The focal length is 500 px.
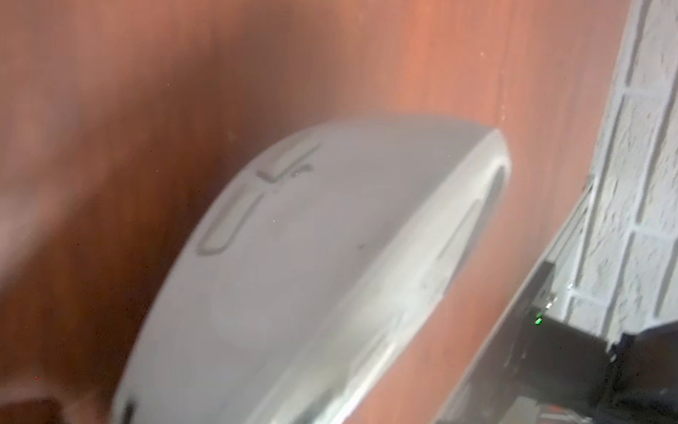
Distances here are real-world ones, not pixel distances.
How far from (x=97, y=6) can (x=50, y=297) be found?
4.9 centimetres

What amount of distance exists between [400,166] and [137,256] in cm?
5.5

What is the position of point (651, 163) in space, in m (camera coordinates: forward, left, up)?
(0.663, -0.362, 0.059)

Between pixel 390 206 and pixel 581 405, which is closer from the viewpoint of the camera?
pixel 390 206

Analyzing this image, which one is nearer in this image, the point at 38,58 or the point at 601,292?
the point at 38,58

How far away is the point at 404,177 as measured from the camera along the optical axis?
86mm

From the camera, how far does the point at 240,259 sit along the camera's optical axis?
0.258ft

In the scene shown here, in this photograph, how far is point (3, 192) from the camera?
0.07 meters

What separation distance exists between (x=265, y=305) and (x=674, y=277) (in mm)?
755

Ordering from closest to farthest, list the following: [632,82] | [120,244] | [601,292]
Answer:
[120,244]
[632,82]
[601,292]

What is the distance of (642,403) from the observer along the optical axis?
16.13 inches

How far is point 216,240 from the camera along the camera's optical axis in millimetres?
82

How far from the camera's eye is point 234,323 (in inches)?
2.90

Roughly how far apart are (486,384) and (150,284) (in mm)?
365

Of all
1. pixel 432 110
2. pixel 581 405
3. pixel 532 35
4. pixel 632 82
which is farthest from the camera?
pixel 632 82

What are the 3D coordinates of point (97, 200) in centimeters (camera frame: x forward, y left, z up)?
(8.6, 4.5, 0.2)

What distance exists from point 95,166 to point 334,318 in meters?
0.05

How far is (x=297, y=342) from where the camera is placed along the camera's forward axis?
72mm

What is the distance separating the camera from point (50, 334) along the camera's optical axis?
86 mm

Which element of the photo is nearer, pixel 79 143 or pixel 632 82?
pixel 79 143

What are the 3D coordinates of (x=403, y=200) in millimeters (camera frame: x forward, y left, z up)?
(83, -9, 2)

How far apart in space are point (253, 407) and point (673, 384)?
1.320 feet

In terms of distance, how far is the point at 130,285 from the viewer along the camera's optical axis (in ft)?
0.32
